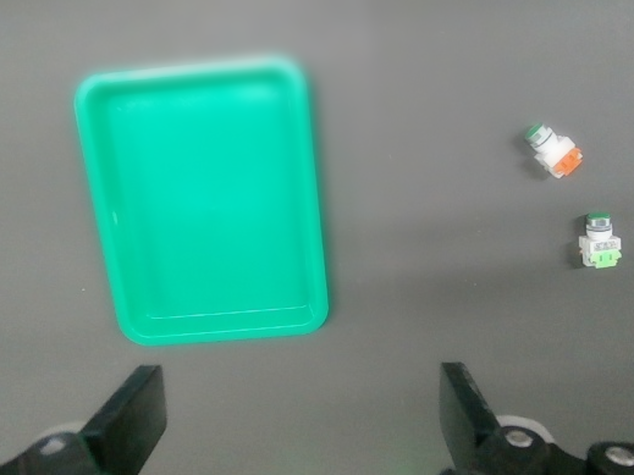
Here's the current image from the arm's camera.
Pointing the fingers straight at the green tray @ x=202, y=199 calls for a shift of 15.1 cm left and 4.6 cm up.
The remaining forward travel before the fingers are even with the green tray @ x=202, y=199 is 41.8 cm.
